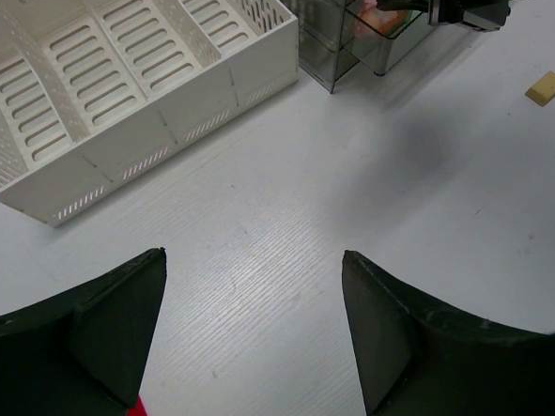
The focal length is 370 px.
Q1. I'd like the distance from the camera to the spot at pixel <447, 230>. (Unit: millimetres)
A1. ~369 millimetres

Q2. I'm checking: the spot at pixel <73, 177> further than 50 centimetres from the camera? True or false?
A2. false

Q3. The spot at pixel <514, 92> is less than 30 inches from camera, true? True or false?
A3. true

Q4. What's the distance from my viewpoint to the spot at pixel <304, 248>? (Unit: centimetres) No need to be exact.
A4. ~37 centimetres

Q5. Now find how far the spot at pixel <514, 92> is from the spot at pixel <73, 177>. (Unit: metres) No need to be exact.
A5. ~0.48 metres

